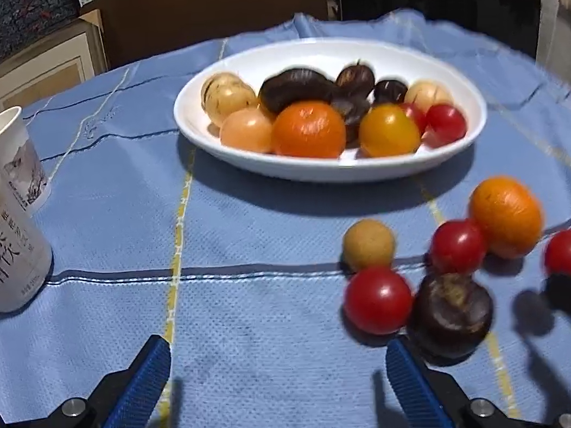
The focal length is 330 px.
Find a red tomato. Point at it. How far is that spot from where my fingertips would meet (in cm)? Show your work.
Where the fingertips would meet: pixel (276, 341), depth ≈ 13.1 cm
Red tomato: pixel (377, 304), depth ≈ 13.1 cm
Ahead = object depth − fingertip depth = 13.1 − 13.1 = 0.0 cm
Right of the fingertips ≈ 4.1 cm
Down from the fingertips ≈ -1.4 cm
Straight-line distance = √(ahead² + right² + down²) = √(0.0² + 4.1² + (-1.4)²) = 4.3 cm
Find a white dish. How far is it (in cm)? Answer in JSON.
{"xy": [329, 57], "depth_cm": 32.0}
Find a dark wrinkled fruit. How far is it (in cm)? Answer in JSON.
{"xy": [289, 86], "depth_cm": 18.4}
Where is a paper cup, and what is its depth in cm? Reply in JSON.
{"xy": [3, 145], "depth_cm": 18.1}
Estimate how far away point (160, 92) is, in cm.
35.5
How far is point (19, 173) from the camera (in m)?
0.21
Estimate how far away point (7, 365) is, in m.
0.15
